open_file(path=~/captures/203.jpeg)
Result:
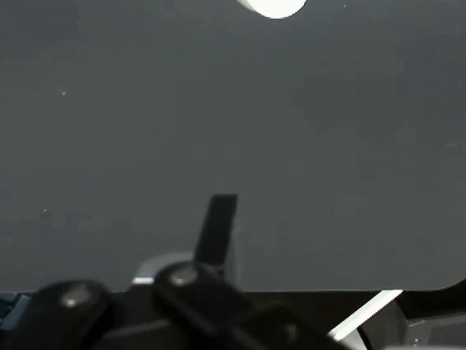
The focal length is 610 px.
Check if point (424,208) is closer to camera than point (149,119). No
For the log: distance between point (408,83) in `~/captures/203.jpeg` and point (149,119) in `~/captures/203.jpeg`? My estimate is 23.4 cm.
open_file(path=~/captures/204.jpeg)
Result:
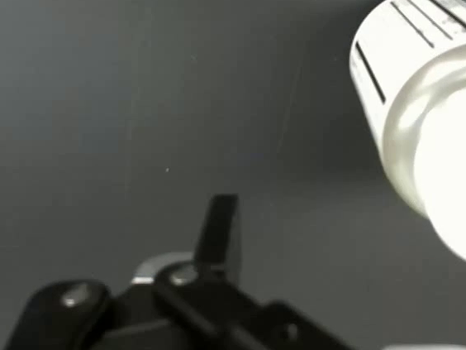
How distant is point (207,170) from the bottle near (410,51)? ~11.1 cm
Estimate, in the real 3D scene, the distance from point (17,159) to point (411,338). About 18.7 cm, straight-line.
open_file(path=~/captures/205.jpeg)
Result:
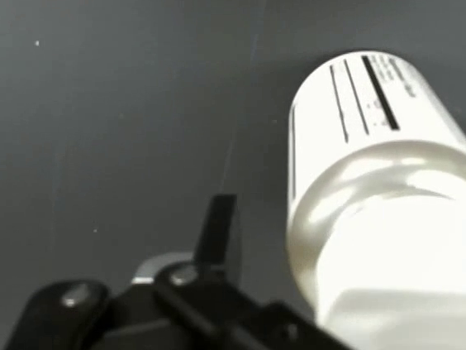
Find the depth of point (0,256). It's 23.9 cm away.
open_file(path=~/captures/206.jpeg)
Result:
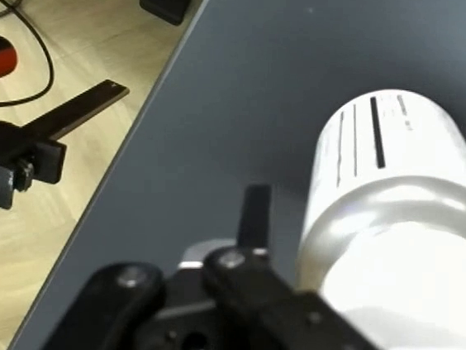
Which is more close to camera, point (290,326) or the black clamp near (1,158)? The closer one is point (290,326).
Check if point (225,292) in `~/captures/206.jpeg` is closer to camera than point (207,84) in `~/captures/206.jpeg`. Yes
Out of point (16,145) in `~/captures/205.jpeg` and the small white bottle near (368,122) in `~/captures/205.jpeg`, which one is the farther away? The farther one is point (16,145) in `~/captures/205.jpeg`.
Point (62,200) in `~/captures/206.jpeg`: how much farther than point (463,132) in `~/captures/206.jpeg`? That's about 91.5 cm.
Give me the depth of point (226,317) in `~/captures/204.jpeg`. Depth: 9.9 cm.
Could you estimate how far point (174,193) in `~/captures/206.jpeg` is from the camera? It's about 23.0 cm away.
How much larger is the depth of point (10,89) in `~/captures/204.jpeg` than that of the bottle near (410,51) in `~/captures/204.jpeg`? 8.1 cm.
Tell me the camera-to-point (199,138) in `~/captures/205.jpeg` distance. About 21.2 cm from the camera.
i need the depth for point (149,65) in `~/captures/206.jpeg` Point (149,65) in `~/captures/206.jpeg` sits about 103.7 cm away.
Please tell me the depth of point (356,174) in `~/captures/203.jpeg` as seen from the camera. Estimated at 58.0 cm.
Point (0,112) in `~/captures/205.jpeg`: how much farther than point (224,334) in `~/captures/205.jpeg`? 12.0 cm behind.
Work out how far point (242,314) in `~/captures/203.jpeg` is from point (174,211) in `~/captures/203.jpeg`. I get 46.3 cm.
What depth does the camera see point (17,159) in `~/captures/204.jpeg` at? It's 24.6 cm away.
